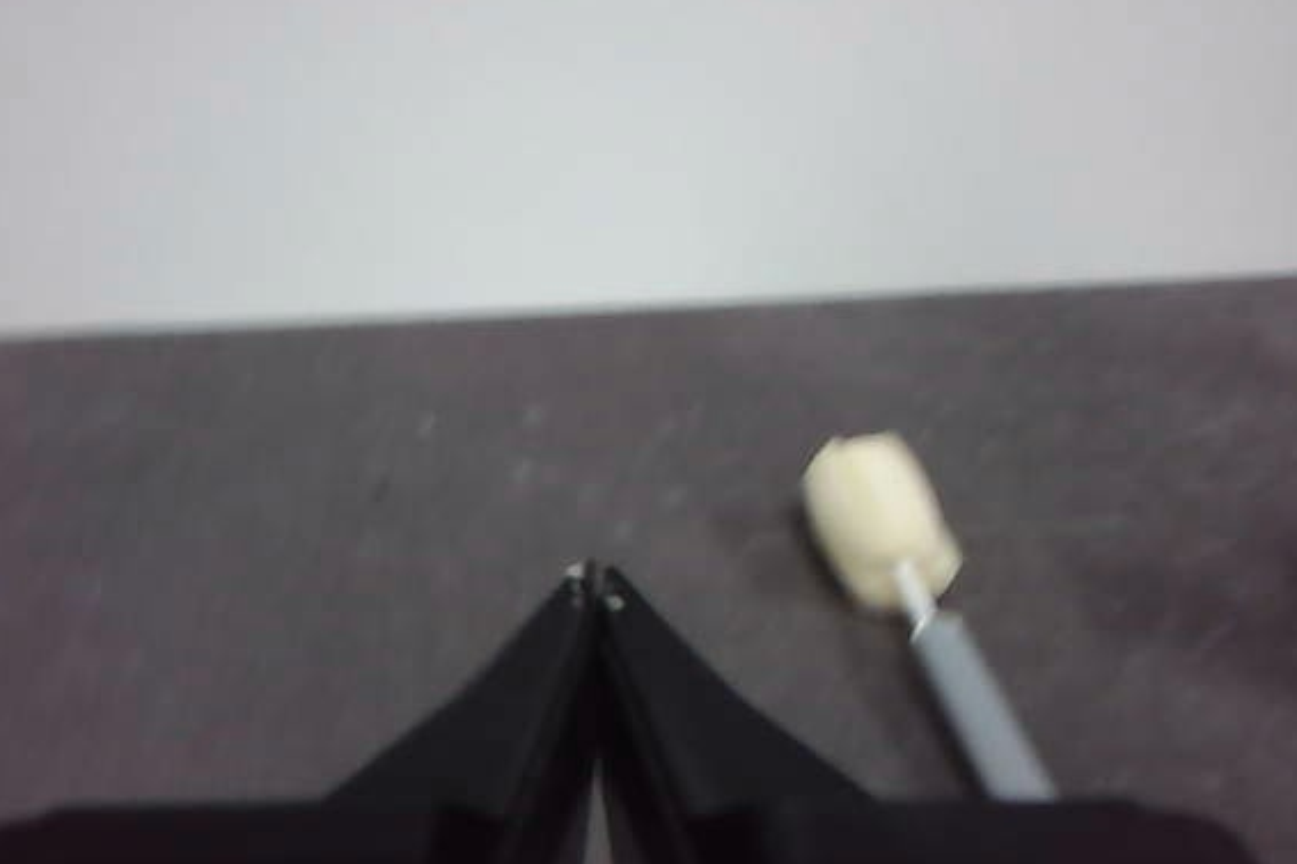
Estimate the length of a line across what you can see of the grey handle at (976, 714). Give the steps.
Physical size ≈ 2.2 cm
Endpoints: (953, 727), (1006, 699)
Size in pixels = √((1006 − 953)² + (727 − 699)²) = 60 px
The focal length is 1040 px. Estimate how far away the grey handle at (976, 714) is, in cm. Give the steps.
Distance = focal length × physical size ÷ size in pixels = 1040 × 2.2 ÷ 60 = 38.1 cm
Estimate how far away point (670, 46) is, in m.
0.74
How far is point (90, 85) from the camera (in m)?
0.69
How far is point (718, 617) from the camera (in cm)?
45.1
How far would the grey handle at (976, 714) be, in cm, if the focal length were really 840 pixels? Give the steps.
Distance = focal length × physical size ÷ size in pixels = 840 × 2.2 ÷ 60 = 30.8 cm
